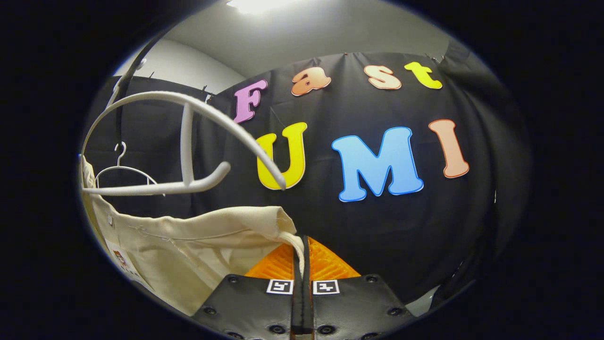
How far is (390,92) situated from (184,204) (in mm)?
1289

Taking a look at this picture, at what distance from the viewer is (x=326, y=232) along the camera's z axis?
53.1cm

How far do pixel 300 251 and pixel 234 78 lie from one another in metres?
2.900

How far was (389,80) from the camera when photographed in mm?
524

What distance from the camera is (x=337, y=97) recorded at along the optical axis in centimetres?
61.2

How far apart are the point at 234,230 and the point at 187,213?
84.6cm

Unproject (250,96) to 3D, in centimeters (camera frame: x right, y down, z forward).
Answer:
(-33.6, -56.2, 80.6)

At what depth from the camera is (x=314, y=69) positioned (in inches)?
26.68

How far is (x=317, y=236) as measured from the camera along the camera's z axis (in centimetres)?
53.8

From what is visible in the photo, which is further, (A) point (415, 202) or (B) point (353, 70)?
(B) point (353, 70)

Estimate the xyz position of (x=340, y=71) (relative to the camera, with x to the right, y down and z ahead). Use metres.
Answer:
(0.205, -0.626, 0.621)

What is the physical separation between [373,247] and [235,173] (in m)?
0.743

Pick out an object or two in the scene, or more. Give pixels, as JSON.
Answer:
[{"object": "shirt", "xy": [188, 250]}, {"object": "hanger", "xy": [188, 141]}]

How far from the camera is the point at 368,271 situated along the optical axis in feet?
1.442

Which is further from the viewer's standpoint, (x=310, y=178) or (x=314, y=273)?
(x=310, y=178)

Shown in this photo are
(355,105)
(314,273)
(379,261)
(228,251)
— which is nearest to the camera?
(314,273)

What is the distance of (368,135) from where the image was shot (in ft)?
1.798

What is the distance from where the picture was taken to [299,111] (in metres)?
0.672
